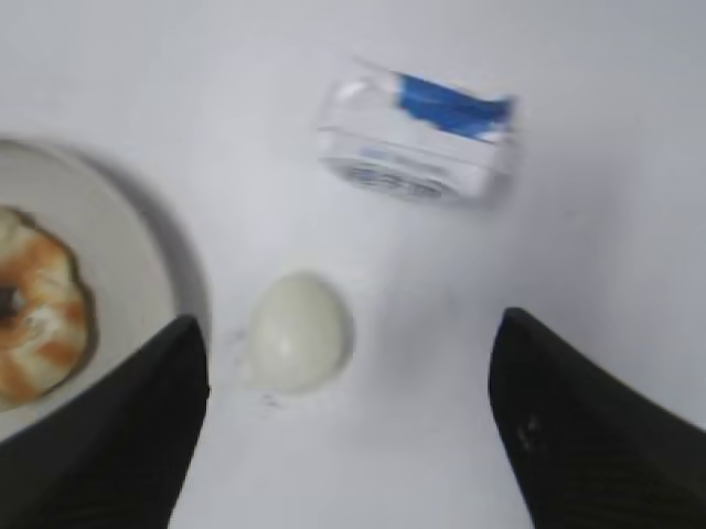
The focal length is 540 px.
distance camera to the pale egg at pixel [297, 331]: 25.6 cm
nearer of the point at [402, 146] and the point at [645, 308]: the point at [402, 146]
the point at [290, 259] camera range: 29.0 cm
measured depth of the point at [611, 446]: 7.2 cm
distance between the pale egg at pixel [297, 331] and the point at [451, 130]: 12.5 cm
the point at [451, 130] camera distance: 17.9 cm
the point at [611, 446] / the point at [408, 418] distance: 22.8 cm
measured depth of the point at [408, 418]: 29.0 cm
